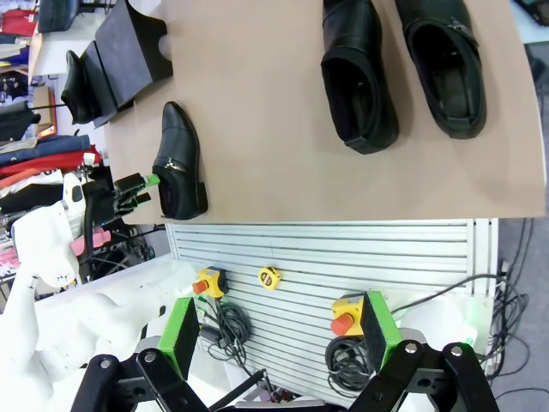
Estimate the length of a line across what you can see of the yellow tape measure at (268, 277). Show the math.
Actual size: about 5.7 cm
Edge pixels: (260, 271), (277, 284)
Size in the image = sqrt((277 - 260)^2 + (284 - 271)^2) = 21 px
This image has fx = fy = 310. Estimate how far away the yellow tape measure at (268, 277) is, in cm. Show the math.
Depth = focal length * actual size / size in the image = 310 * 5.7 / 21 = 84.1 cm
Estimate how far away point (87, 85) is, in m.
0.81
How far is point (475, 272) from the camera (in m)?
0.48
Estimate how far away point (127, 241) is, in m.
3.40
